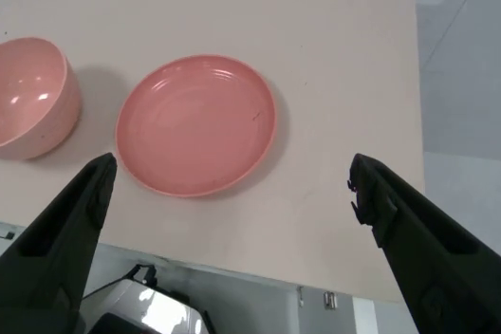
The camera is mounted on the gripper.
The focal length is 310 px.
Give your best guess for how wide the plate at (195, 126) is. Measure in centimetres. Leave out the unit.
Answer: 16.7
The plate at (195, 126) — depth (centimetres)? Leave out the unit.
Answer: 33.4
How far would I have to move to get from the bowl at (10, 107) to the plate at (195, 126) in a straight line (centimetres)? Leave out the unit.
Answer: 23.2
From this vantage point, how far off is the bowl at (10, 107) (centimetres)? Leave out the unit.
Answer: 37.3
